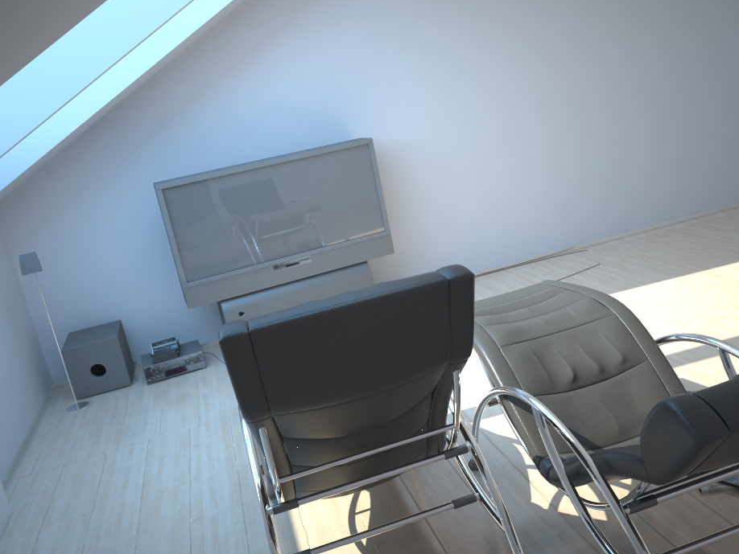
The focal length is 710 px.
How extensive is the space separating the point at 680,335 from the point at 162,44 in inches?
150

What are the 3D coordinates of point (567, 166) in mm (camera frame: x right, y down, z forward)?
(1819, -1022, 6514)

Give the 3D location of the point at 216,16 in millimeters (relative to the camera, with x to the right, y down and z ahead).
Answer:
(-1082, -1843, 5046)

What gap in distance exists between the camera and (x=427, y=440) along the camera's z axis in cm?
268

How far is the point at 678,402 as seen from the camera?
5.49 feet

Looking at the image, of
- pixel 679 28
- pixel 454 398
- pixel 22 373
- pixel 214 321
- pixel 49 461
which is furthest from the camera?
pixel 679 28

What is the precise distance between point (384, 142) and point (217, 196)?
1553 mm

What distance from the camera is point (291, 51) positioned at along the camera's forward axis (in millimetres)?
5729

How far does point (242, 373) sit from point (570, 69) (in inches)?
209

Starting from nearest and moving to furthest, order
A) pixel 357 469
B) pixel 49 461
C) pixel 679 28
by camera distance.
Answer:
pixel 357 469 < pixel 49 461 < pixel 679 28

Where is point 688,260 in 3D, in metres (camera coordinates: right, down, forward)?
(2.59, -0.13, 5.72)

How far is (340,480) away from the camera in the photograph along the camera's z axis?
103 inches

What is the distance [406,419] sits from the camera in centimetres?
245

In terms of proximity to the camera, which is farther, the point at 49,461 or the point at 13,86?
the point at 49,461

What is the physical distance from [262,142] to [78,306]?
6.43 ft

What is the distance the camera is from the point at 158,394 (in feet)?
17.0

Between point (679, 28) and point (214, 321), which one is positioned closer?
point (214, 321)

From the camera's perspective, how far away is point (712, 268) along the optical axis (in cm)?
544

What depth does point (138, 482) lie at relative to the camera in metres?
3.93

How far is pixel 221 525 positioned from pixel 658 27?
572 centimetres

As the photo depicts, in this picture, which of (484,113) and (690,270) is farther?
(484,113)

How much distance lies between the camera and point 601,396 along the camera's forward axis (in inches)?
111

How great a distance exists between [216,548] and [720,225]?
5434mm
